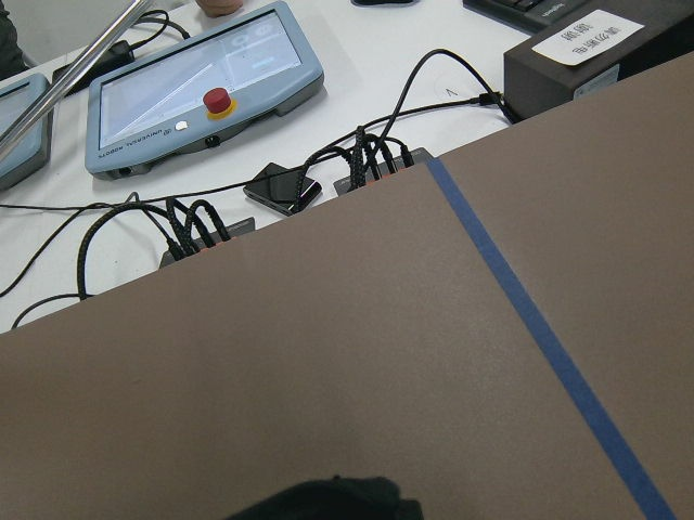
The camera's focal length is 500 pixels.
camera-to-surface at (467, 464) distance: 22.2 cm
Euclidean distance the surface at (567, 451) to the surface at (362, 103): 44.4 cm
the surface at (394, 203) z-depth: 32.6 cm
